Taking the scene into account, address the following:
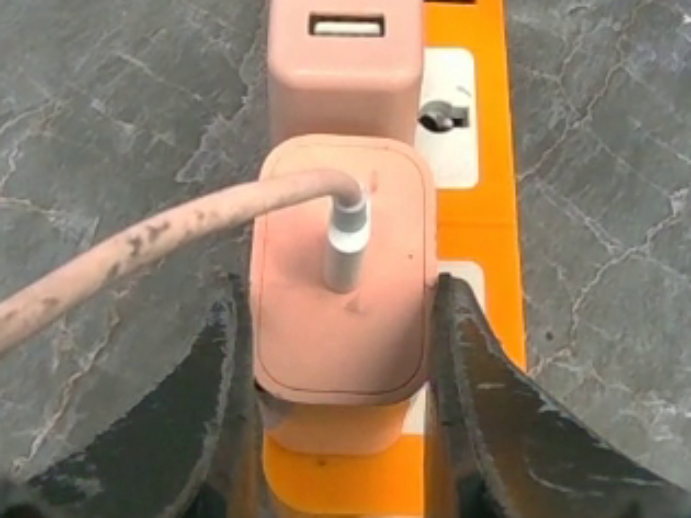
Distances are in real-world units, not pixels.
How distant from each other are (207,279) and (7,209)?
4.9 cm

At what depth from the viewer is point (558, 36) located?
24.3 centimetres

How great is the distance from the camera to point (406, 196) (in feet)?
0.474

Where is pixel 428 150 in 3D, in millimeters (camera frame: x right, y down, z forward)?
(17, -22, 193)

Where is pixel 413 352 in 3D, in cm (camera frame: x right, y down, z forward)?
(1.0, 1.3, 13.6)

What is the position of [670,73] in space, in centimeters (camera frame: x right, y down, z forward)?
(8.4, -4.8, 24.1)

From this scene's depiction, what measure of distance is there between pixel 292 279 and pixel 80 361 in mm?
87

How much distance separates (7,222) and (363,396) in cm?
11.9

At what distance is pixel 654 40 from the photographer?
244 millimetres

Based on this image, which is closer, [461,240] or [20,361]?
[461,240]

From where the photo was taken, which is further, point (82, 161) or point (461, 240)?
point (82, 161)

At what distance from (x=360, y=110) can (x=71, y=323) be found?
94mm

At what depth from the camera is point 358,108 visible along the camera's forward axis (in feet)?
0.498

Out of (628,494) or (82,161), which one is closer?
(628,494)

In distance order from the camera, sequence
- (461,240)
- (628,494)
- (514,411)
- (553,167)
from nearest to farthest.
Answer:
(628,494)
(514,411)
(461,240)
(553,167)

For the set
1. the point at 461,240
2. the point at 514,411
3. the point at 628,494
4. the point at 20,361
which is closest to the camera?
the point at 628,494

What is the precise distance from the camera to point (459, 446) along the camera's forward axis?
0.294ft

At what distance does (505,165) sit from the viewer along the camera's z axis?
0.194 meters

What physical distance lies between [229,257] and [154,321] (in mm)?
22

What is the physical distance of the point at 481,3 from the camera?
8.14 inches

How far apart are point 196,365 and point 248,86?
0.445 feet

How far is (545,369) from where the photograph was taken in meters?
0.211

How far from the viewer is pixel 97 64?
0.235 metres
